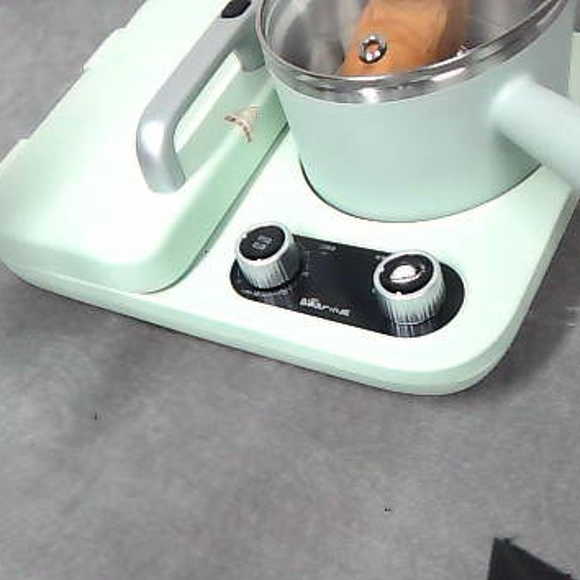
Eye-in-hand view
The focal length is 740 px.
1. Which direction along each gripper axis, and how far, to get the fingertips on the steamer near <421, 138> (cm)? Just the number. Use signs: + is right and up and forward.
+9.0, +5.6, +27.8
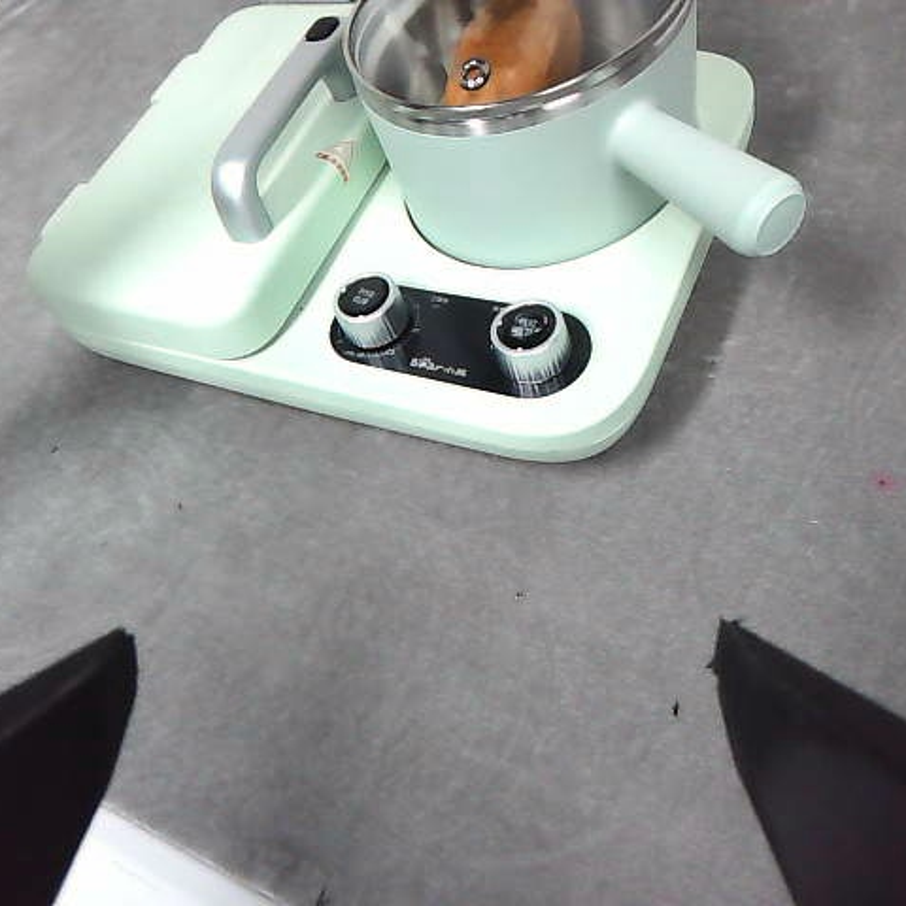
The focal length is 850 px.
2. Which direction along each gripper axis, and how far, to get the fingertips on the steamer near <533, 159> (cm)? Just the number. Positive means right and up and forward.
+4.6, +5.6, +28.1
